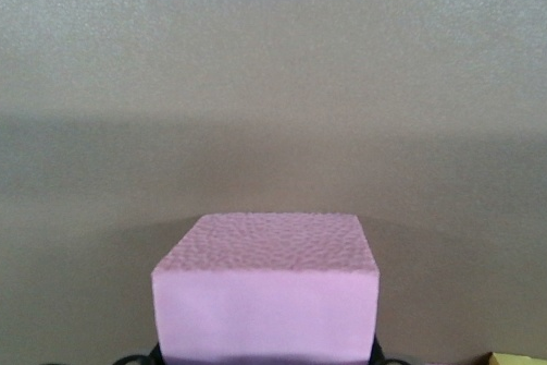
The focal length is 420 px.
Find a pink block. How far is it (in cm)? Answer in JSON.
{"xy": [265, 296], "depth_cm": 10.7}
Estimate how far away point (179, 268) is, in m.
0.107
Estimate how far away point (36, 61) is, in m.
0.152
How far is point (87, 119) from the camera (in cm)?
15.7
